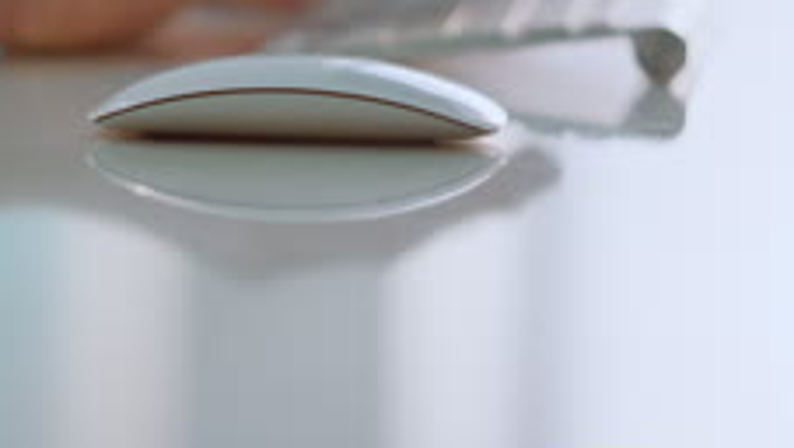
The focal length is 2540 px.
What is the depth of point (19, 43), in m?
0.901
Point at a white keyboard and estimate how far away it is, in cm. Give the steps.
Location: (515, 12)
Endpoints: (267, 47), (701, 1)
Apparent size = √((701 − 267)² + (47 − 1)²) = 436 px
Real size ≈ 14.8 cm
Depth = focal length × real size ÷ apparent size = 2540 × 14.8 ÷ 436 = 86.2 cm
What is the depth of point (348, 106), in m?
0.664
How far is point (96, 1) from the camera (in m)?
0.902
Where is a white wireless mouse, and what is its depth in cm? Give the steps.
Location: (302, 103)
Endpoints: (103, 103), (505, 110)
Apparent size = √((505 − 103)² + (110 − 103)²) = 402 px
Real size ≈ 10.6 cm
Depth = focal length × real size ÷ apparent size = 2540 × 10.6 ÷ 402 = 67.0 cm
